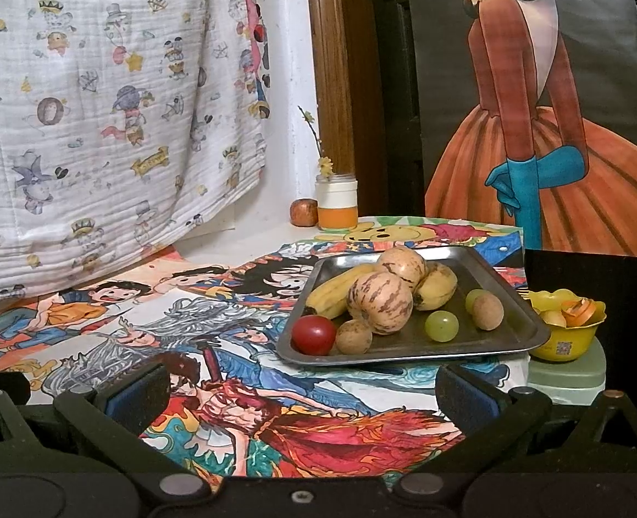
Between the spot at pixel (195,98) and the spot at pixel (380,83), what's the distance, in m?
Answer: ~0.543 metres
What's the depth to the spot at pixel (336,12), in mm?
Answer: Maybe 775 millimetres.
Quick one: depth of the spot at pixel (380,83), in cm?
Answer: About 98.0 centimetres.
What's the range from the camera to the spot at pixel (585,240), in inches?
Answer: I'd say 32.7 inches.
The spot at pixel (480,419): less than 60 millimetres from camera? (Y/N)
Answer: N
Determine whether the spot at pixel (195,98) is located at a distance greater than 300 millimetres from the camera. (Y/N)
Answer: Y
